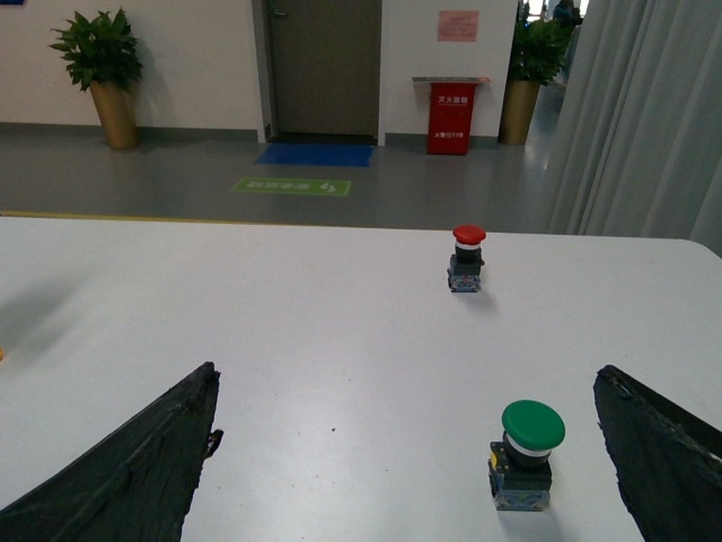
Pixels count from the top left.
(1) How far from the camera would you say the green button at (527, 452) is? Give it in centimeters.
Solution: That's 26.4cm.
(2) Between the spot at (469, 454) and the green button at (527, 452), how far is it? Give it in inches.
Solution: About 3.3in, straight-line.
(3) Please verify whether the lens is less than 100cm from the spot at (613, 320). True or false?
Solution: true
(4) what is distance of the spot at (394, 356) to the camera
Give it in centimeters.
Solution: Close to 43.8cm.
